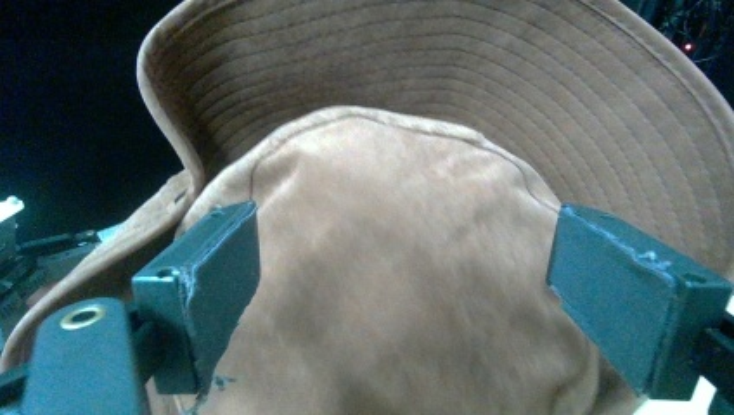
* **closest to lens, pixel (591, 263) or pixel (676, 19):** pixel (591, 263)
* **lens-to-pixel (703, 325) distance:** 6.4 cm
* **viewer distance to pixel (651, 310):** 6.7 cm
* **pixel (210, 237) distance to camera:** 7.7 cm
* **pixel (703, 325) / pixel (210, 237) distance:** 9.2 cm
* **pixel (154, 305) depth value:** 6.5 cm
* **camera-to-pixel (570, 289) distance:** 8.9 cm
